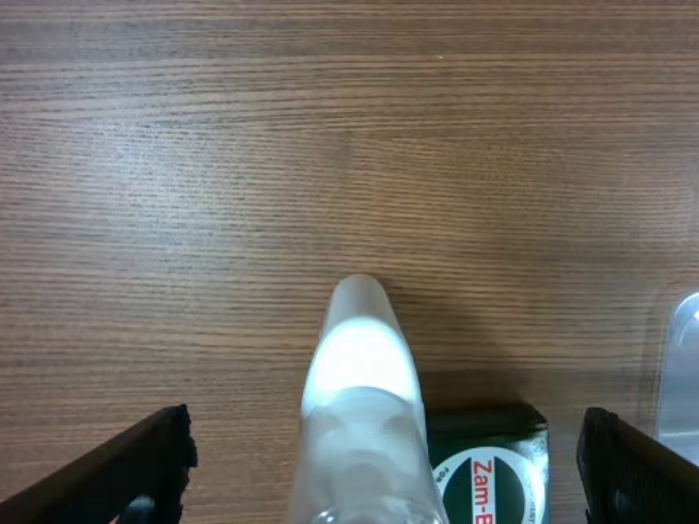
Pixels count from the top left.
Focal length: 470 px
In the picture, would the white bottle at (363, 482) be moved right or left to get to the dark green ointment box at (490, 441)?
Answer:
right
The dark green ointment box at (490, 441) is the goal; which way does the white bottle at (363, 482) move relative to the camera: farther or closer?
Answer:
farther
